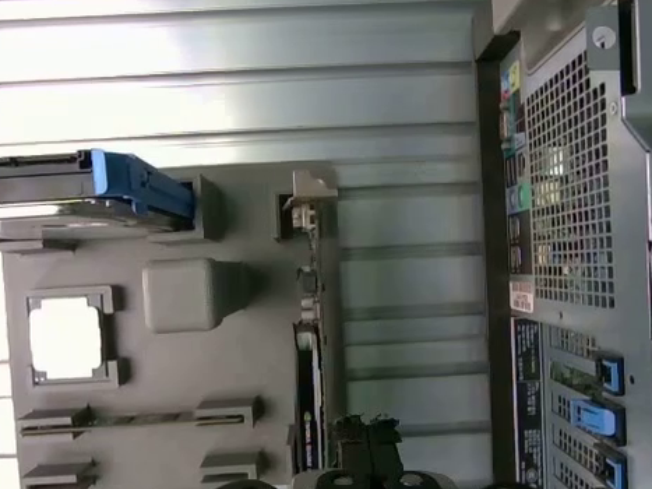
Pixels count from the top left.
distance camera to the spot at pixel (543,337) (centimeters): 34.0
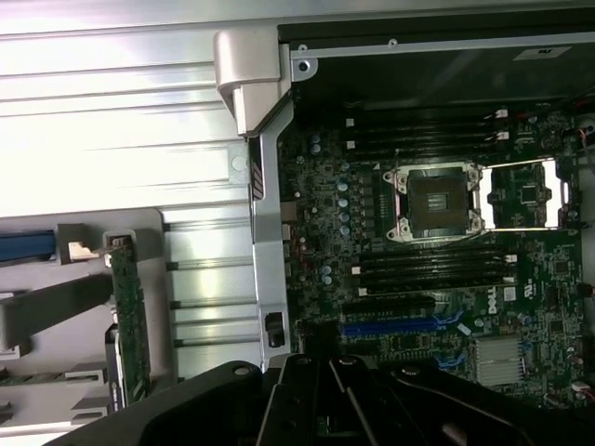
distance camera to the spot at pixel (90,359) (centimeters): 36.5
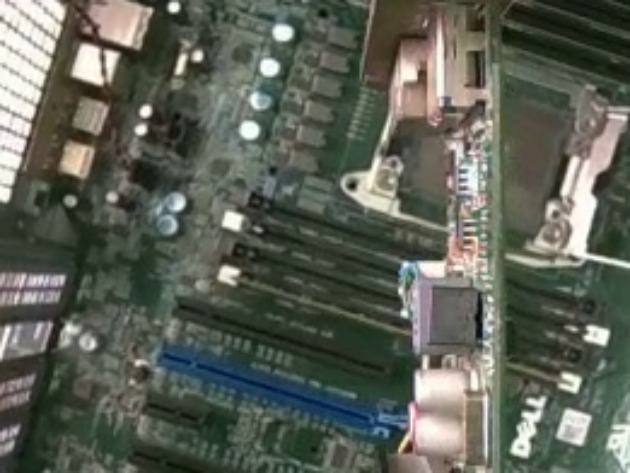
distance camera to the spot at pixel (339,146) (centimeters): 38.6
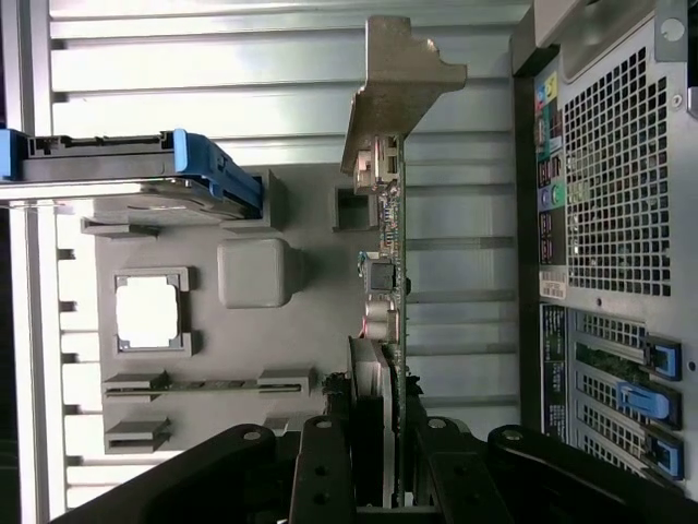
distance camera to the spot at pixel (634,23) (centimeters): 19.6
